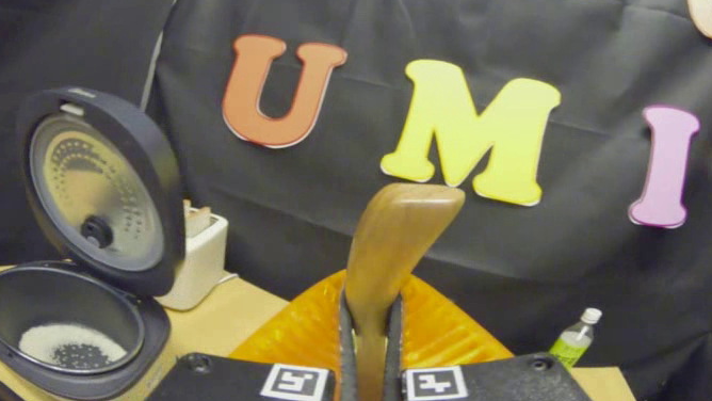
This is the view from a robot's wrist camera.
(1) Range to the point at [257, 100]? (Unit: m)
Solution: I'd say 0.745 m.
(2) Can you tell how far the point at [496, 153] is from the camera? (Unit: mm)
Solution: Approximately 642 mm.
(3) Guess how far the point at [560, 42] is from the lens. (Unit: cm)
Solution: The camera is 56.3 cm from the point at [560, 42].
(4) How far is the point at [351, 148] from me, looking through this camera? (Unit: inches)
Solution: Estimated at 28.2 in.
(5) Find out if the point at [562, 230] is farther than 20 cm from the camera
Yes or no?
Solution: Yes
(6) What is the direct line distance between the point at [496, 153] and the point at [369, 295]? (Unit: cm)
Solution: approx 61.5 cm
